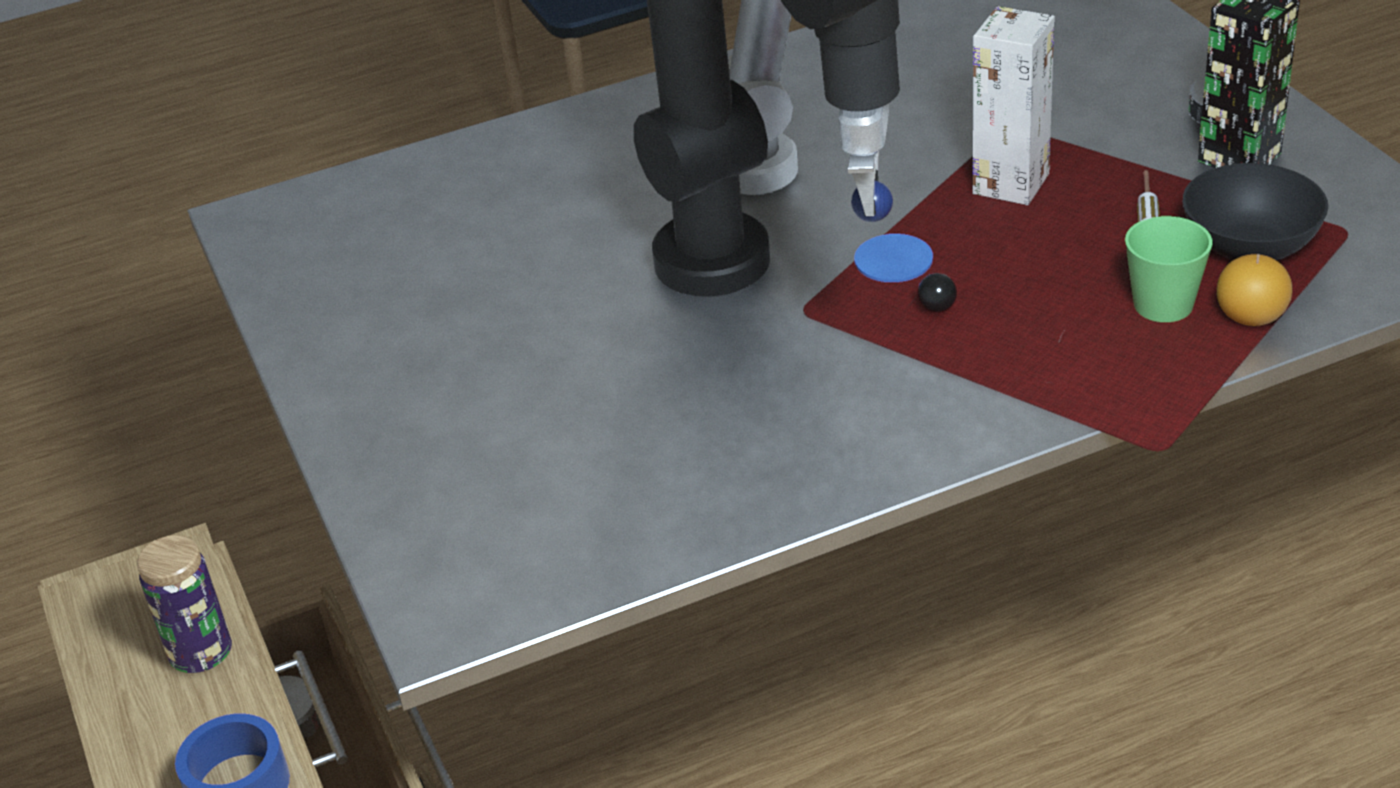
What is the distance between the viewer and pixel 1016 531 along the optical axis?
9.555 feet

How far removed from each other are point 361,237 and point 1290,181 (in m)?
1.07

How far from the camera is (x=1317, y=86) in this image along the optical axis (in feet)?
12.41

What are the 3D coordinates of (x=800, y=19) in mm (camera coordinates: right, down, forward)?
(89, -331, 1754)

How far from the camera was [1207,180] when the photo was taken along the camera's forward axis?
2.22 m

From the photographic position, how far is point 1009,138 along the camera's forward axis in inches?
88.62

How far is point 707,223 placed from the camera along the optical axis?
2.18m

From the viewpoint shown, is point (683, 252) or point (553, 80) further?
point (553, 80)

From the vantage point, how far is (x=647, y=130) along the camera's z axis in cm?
212.9

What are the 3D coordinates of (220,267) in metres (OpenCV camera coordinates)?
(-0.566, -0.149, 2.339)

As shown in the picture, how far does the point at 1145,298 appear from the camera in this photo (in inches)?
82.43

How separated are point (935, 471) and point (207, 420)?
1681 mm

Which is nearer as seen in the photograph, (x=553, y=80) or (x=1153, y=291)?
(x=1153, y=291)

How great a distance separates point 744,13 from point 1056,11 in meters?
0.58

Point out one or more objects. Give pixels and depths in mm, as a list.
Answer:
- box (1012, 104): 2221 mm
- coaster (893, 258): 2229 mm

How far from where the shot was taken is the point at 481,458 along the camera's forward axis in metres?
2.03

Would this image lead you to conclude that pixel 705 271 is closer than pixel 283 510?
Yes

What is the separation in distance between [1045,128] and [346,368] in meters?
0.84
